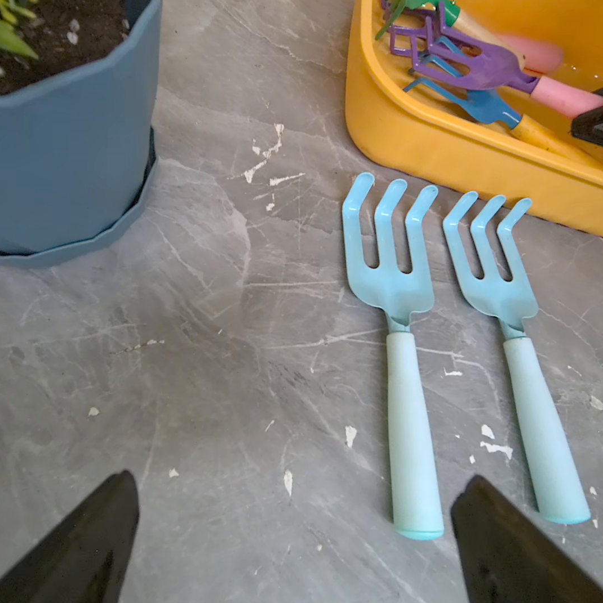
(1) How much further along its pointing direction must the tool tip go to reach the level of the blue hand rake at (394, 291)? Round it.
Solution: About 17 centimetres
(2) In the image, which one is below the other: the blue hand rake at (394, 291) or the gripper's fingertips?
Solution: The gripper's fingertips
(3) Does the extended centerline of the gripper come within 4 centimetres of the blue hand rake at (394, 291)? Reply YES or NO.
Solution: NO
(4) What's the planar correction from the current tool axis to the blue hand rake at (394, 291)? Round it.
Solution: Right by 7 centimetres, down by 3 centimetres
